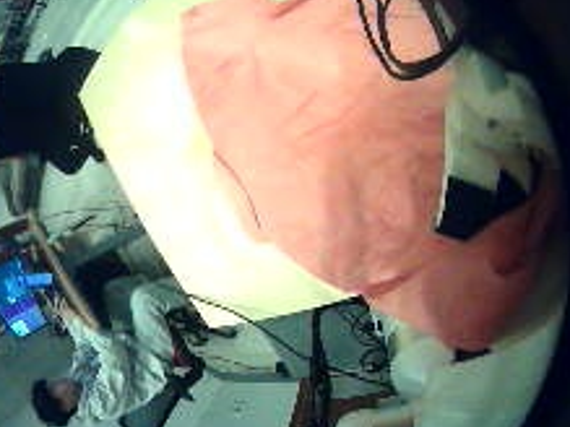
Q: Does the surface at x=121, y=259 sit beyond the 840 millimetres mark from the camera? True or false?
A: True.
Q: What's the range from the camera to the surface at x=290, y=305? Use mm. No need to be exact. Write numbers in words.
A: Three hundred fifty-eight millimetres.
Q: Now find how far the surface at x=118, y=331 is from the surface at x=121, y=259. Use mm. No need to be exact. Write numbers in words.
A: One thousand fifty-nine millimetres.
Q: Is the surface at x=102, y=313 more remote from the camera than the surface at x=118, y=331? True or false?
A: True.
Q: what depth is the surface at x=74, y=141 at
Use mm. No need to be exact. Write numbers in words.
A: Seven hundred ten millimetres.
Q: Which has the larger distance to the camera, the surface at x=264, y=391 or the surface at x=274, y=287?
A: The surface at x=264, y=391.
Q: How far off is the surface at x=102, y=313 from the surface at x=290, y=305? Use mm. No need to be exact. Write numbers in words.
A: One thousand five hundred thirty-two millimetres.
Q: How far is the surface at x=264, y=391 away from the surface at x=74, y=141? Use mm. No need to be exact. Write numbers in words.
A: Two thousand four hundred twenty-two millimetres.
